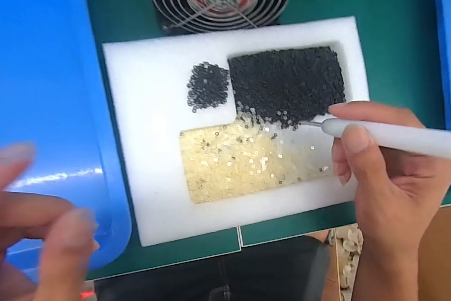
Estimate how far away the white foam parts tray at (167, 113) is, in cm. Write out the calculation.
Endpoints: (119, 141), (368, 94)
Real size: about 25.1 cm
Size in pixels = sqrt((368 - 119)^2 + (141 - 94)^2) = 253 px
Focal length: about 250 px
Distance from the camera = focal length * real size / size in pixels = 250 * 25.1 / 253 = 24.8 cm
